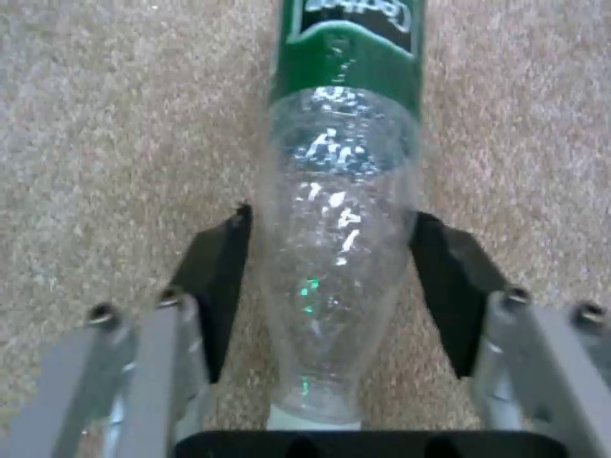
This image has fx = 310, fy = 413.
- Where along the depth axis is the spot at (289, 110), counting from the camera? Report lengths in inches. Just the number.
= 4.1
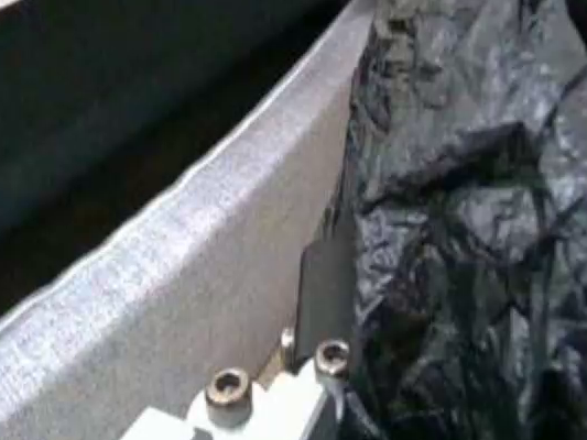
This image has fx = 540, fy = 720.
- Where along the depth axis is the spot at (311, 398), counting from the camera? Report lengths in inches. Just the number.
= 3.7
